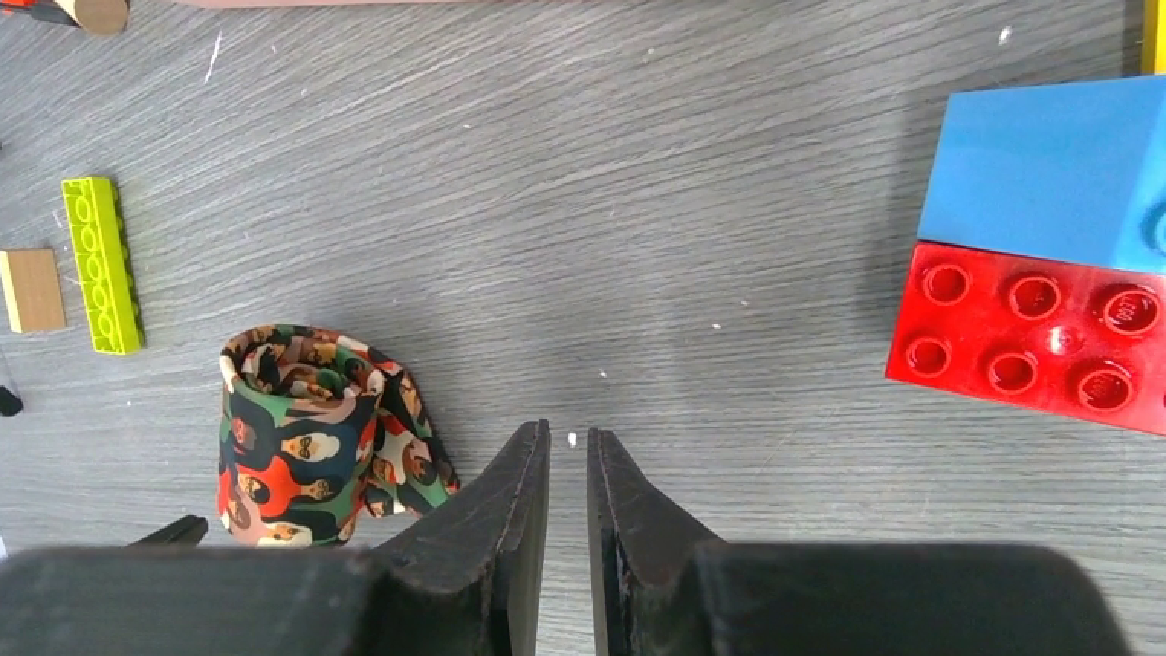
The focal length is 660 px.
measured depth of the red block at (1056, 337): 5 inches.
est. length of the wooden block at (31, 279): 2 inches.
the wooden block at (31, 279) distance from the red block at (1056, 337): 20 inches.
